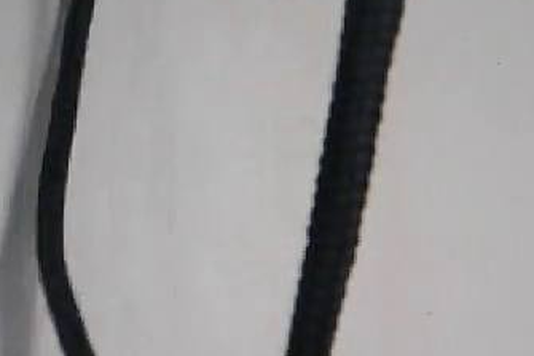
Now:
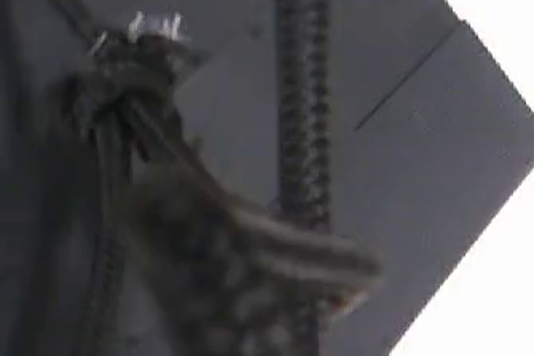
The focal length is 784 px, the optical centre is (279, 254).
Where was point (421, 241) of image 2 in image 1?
out of view
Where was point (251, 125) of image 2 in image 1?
out of view
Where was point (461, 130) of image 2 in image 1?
out of view
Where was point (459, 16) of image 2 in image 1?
out of view
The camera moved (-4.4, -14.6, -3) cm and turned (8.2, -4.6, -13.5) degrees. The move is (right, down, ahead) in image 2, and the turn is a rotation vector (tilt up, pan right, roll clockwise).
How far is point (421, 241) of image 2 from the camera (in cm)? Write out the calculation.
Match in image 1: out of view, so can't triangulate
Estimated depth ≈ 26.8 cm
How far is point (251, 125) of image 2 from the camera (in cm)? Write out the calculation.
Match in image 1: out of view, so can't triangulate
Estimated depth ≈ 24.1 cm
